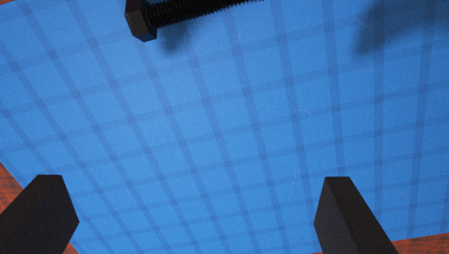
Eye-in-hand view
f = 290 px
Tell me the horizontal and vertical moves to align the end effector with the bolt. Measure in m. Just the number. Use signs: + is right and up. -0.017, 0.046
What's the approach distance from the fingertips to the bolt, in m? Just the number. 0.077
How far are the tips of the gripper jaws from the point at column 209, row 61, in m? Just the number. 0.092
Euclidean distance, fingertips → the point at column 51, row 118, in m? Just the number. 0.139
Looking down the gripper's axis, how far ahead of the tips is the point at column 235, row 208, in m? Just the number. 0.090
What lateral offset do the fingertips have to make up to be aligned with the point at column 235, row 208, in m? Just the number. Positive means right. 0.018
